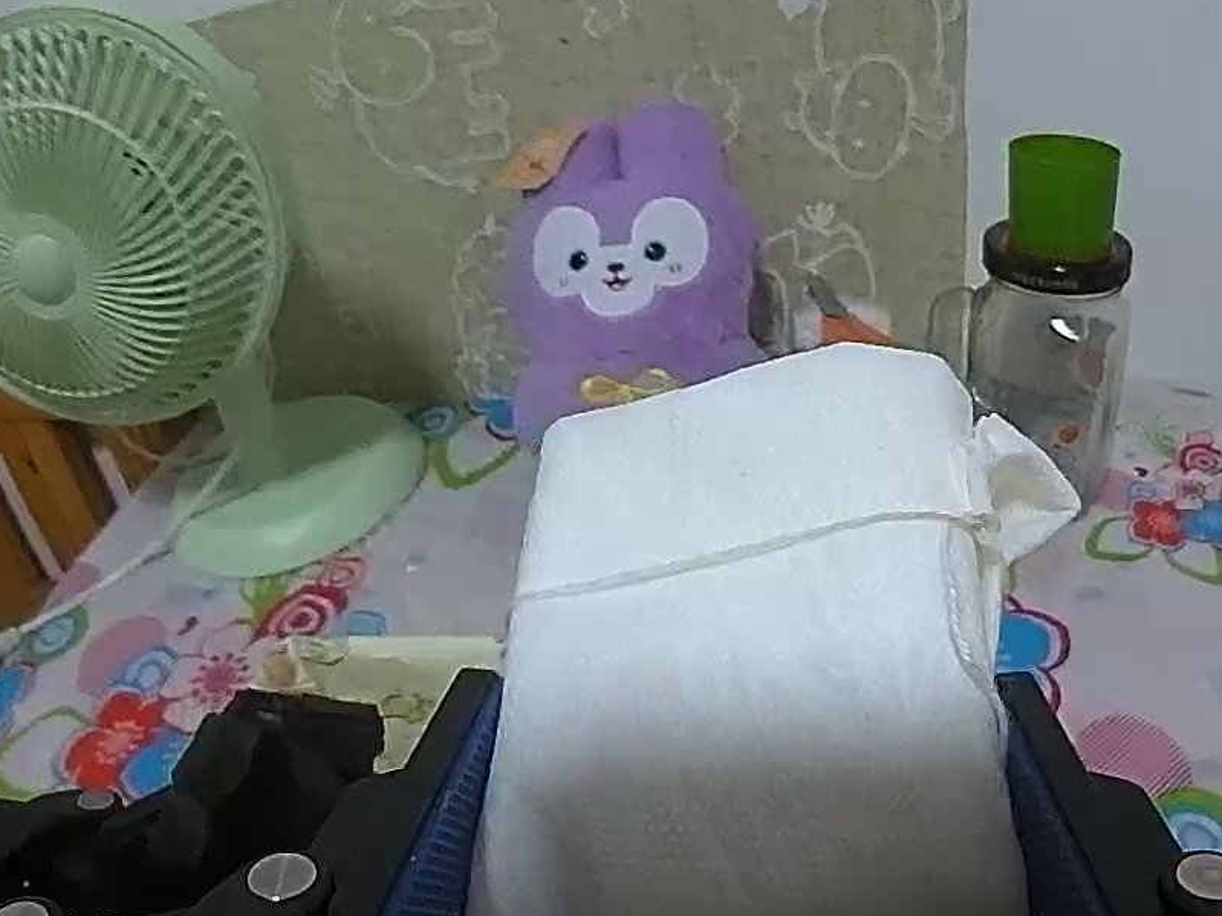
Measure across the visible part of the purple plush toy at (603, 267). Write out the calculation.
True span ≈ 13.8 cm
Endpoints: (504, 304), (752, 214)
Span in the image = √((752 - 504)² + (304 - 214)²) = 264 px
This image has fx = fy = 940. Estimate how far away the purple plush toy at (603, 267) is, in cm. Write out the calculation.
Distance = focal length · true span / span in the image = 940 · 13.8 / 264 = 49.1 cm
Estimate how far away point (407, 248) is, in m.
0.563
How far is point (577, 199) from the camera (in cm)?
47.4
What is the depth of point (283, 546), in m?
0.477
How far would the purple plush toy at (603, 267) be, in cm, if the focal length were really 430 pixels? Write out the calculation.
Distance = focal length · true span / span in the image = 430 · 13.8 / 264 = 22.5 cm
